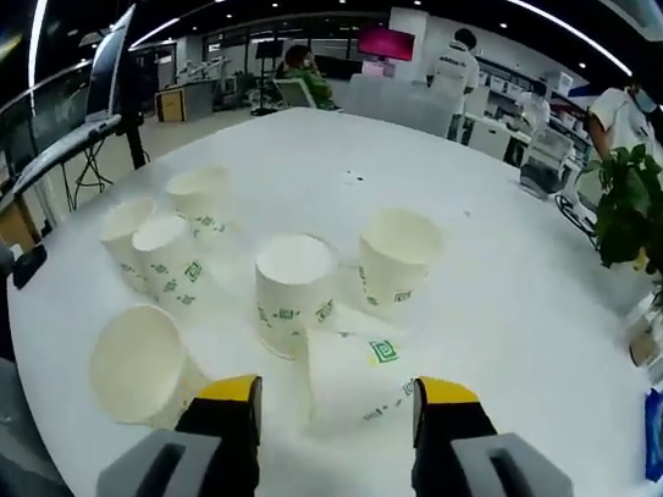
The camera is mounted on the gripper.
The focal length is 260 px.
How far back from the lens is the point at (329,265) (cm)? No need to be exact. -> The camera is 17 cm from the point at (329,265).
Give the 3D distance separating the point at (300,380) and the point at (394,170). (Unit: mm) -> Approximately 462 mm.
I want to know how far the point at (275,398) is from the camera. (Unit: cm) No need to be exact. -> Depth: 17 cm.
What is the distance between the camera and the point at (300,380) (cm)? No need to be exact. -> Roughly 18 cm.
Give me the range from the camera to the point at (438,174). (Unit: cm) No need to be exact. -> Close to 54 cm.
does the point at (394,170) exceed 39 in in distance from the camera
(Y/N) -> N
